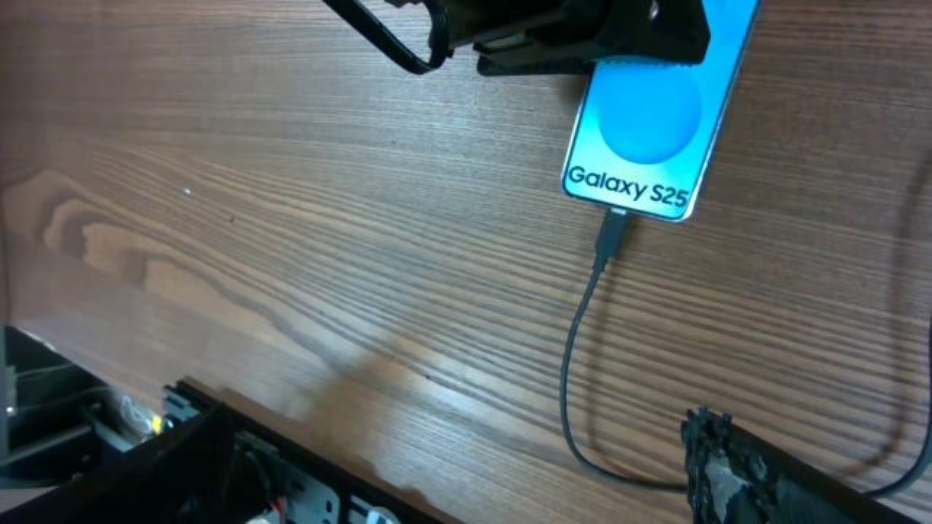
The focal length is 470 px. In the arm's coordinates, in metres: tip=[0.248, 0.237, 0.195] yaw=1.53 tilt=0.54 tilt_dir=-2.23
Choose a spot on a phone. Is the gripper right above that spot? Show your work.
Phone: pixel (651, 109)
Where the gripper would land: (617, 282)
Gap right in the image ≈ 0.016 m
Gap up in the image ≈ 0.094 m
Image right, in the arm's axes = (cos(yaw), sin(yaw)) = (cos(1.53), sin(1.53)) = (0.041, 0.999)
Image up, in the arm's axes = (-sin(yaw), cos(yaw)) = (-0.999, 0.041)
Move = gap right × image right + gap up × image up = 0.016 × (0.041, 0.999) + 0.094 × (-0.999, 0.041) = (-0.093, 0.020) m
New position = tip + move = (0.248, 0.237) + (-0.093, 0.020) = (0.155, 0.257) m
Length of the move = √((-0.093)² + 0.020²) = 0.095 m
Lined up (within 0.02 m)? 0.095 ≥ 0.02, so no
